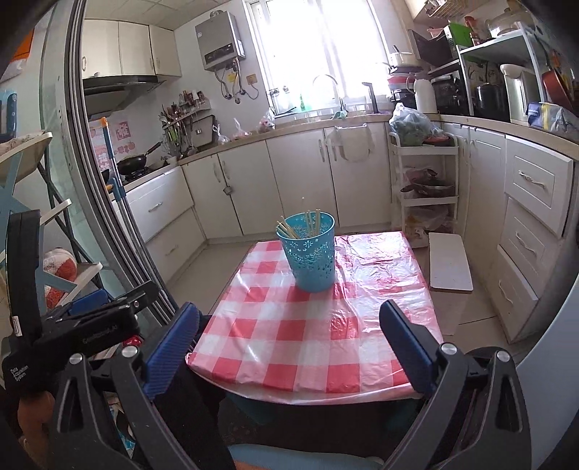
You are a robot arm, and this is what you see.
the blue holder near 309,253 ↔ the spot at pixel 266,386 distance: 27.6 cm
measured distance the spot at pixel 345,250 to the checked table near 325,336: 30.5 cm
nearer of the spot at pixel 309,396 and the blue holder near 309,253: The spot at pixel 309,396
